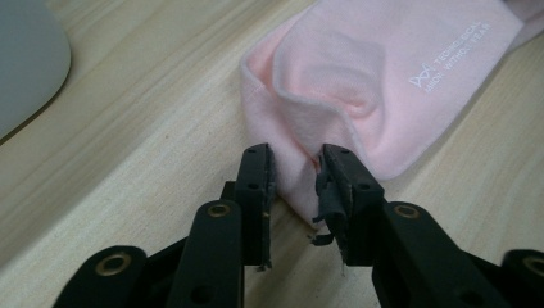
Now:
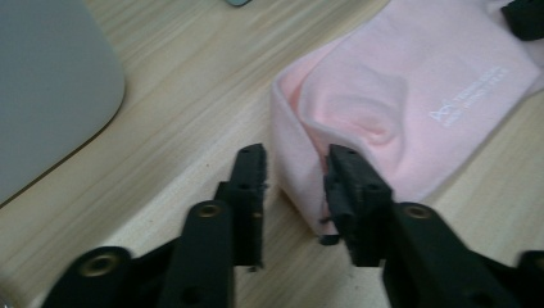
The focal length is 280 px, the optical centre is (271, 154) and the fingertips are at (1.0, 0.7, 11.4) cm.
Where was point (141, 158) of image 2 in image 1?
[95, 132]
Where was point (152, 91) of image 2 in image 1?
[102, 61]
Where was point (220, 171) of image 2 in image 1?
[180, 141]
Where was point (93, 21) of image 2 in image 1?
out of view
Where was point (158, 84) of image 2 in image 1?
[109, 52]
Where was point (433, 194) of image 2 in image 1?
[414, 165]
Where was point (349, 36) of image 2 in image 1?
[320, 1]
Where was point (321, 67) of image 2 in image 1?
[292, 35]
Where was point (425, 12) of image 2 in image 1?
out of view
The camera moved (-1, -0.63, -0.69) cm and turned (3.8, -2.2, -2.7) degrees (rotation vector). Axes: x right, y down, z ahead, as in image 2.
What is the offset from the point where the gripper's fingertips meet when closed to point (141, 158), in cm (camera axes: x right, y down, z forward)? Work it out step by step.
Match in image 1: (95, 132)
Lens distortion: small
Corrected for the turn = (95, 132) rotated by (-3.8, 2.2, 2.7) degrees = (111, 143)
Shift in x = 111 − 141 = -30 px
Pixels from centre = 111 − 271 = -160 px
Depth = (focal length × move right − pixels from centre × move ahead) / shift = (280 × (-1) − (-160) × (-0.69)) / (-30) = (-280 − 110.4) / (-30) = -390.4 / (-30) = 13.0 cm
Right of the camera = (x − centre x) × depth / focal length = (141 − 271) × 13.0 / 280 = -6.0 cm
Down from the camera = (y − centre y) × depth / focal length = (158 − 154) × 13.0 / 280 = 0.2 cm
Offset = (right, down, depth) − fingertips = (-6.0, 0.2, 13.0) − (1.0, 0.7, 11.4) = (-7.0, -0.5, 1.6) cm
Between the fingers? no
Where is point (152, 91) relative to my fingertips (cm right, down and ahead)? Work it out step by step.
Match in image 1: (102, 61)
Lens distortion: small
Corrected for the turn = (102, 61) rotated by (-3.8, 2.2, 2.7) degrees = (123, 76)
Shift in x = 123 − 152 = -29 px
Pixels from centre = 123 − 271 = -148 px
Depth = (focal length × move right − pixels from centre × move ahead) / shift = (280 × (-1) − (-148) × (-0.69)) / (-29) = (-280 − 102.12) / (-29) = -382.12 / (-29) = 13.2 cm
Right of the camera = (x − centre x) × depth / focal length = (152 − 271) × 13.2 / 280 = -5.6 cm
Down from the camera = (y − centre y) × depth / focal length = (91 − 154) × 13.2 / 280 = -3.0 cm
Offset = (right, down, depth) − fingertips = (-5.6, -3.0, 13.2) − (1.0, 0.7, 11.4) = (-6.6, -3.7, 1.8) cm
Between the fingers? no
